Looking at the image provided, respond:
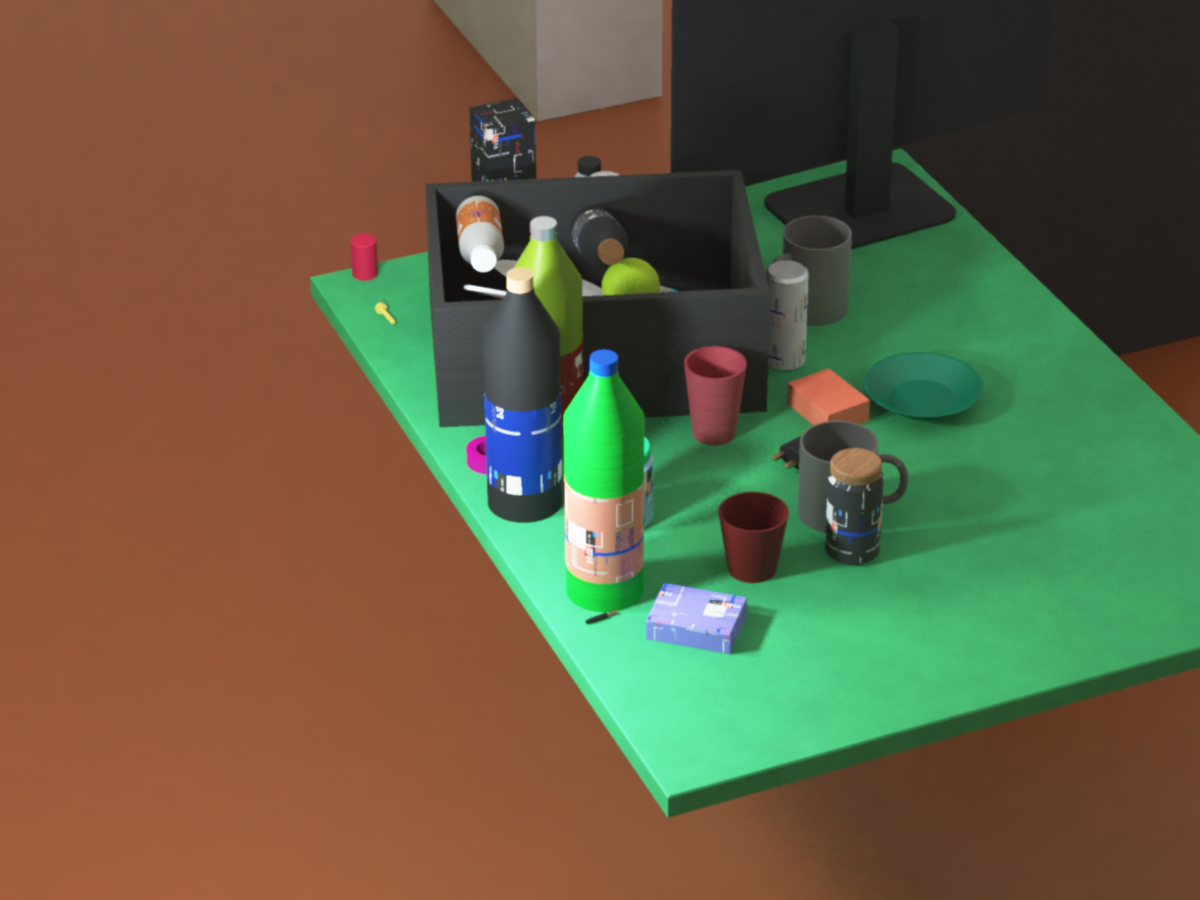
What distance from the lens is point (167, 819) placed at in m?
4.557

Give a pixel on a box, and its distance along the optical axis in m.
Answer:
[696, 618], 3.691 m

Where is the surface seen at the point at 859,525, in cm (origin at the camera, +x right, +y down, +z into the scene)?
(29.3, 8.5, 378.0)

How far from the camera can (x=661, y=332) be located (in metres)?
4.007

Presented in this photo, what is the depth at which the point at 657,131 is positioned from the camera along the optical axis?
616.6cm

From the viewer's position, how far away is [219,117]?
621.8 cm

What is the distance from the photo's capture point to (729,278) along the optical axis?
14.143ft

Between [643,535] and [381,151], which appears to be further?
[381,151]

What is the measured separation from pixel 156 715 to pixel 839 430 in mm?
1308

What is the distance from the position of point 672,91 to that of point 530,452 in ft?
2.077

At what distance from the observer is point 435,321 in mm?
3973

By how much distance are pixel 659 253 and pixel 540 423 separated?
1.747 feet

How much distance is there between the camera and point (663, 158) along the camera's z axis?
6081 mm

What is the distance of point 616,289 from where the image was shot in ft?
13.335

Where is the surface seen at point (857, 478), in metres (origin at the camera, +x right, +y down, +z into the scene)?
(0.289, 0.032, 3.746)

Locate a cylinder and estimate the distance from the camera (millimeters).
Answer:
(364,257), 4322 millimeters

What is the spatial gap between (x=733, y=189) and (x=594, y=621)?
74.1 cm

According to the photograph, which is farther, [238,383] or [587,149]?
[587,149]
